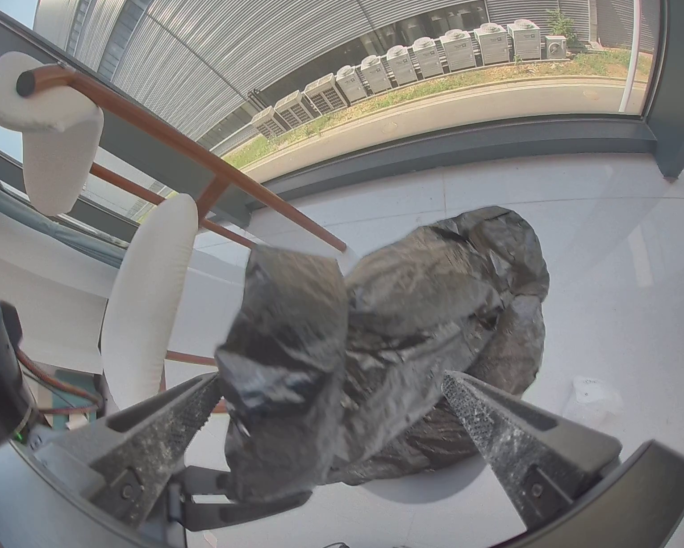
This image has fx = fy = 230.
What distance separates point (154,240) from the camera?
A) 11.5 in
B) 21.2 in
A

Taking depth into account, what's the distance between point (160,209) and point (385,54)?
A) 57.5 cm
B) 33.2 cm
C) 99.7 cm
A

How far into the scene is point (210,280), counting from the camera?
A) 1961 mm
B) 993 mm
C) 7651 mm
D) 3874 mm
B

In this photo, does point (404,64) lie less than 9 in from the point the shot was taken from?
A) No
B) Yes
A

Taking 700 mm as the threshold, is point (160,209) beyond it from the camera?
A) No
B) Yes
A

